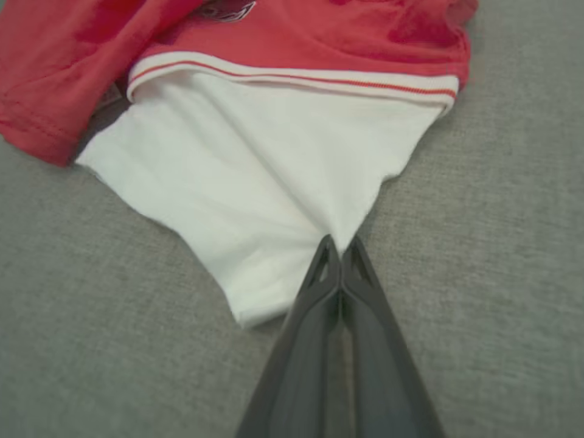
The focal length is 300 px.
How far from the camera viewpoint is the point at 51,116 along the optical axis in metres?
0.149

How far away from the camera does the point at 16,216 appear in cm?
15.2

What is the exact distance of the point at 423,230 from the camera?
95 mm

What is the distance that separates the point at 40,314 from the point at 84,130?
3.74 inches

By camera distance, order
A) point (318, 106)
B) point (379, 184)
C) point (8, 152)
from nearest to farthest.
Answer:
point (379, 184)
point (318, 106)
point (8, 152)

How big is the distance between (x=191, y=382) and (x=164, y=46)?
15.5cm

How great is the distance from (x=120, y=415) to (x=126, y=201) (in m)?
0.080

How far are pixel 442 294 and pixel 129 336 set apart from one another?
0.335 feet

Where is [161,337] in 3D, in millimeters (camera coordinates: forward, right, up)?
(102, -42, -38)

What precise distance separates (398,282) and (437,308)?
1.3 centimetres

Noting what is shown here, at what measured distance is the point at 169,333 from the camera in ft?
0.335

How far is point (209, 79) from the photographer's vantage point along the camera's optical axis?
0.144 m

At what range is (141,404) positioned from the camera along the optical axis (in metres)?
0.095

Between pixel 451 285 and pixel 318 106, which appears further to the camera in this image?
pixel 318 106

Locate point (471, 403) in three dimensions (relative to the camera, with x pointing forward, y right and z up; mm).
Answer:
(71, 46, -47)

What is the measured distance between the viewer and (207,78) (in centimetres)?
14.4

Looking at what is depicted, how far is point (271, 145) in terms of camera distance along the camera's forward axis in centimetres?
12.0

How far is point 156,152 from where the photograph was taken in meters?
0.139

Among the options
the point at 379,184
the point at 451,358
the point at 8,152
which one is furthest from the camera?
the point at 8,152

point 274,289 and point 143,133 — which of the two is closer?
point 274,289

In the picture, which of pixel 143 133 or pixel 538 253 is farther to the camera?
pixel 143 133

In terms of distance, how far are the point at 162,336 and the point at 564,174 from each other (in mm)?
148

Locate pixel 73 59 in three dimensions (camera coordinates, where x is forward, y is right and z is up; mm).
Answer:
(153, -105, 77)
